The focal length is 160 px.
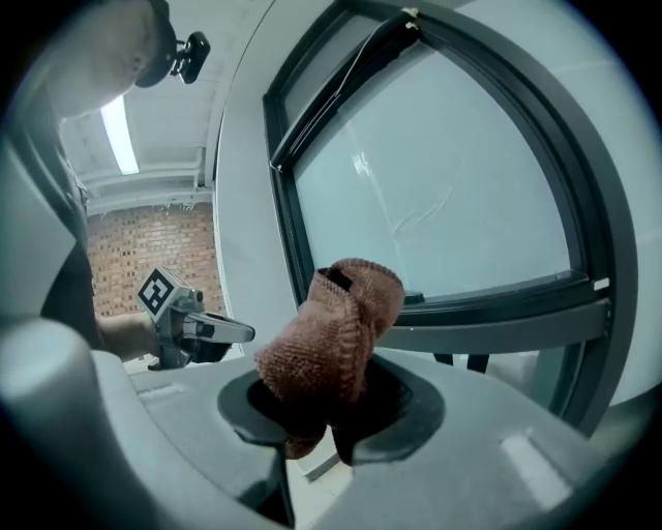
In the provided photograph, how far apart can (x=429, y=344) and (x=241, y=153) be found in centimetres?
113.0

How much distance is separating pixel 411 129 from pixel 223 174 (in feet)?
2.619

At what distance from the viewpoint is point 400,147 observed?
0.346m

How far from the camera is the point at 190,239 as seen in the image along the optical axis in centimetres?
150.0

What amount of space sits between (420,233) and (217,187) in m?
0.829

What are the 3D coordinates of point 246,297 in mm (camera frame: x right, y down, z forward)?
(-349, 131, 588)

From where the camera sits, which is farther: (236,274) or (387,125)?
(236,274)

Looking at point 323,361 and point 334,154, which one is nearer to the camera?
point 323,361

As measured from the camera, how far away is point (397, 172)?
0.369 m

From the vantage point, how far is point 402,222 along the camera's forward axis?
385mm

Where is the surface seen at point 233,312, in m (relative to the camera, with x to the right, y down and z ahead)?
(-0.388, 0.183, 0.543)

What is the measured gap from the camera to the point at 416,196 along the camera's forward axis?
346 mm

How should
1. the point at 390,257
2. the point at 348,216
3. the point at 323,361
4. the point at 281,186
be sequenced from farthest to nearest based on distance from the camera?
the point at 281,186
the point at 348,216
the point at 390,257
the point at 323,361

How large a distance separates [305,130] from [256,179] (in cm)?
35.0

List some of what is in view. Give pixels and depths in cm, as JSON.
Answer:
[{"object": "brown cloth", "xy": [331, 331], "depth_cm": 6.6}]

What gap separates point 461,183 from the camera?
0.858 ft

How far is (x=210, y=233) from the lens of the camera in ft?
5.350

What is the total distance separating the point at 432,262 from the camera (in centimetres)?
34.0
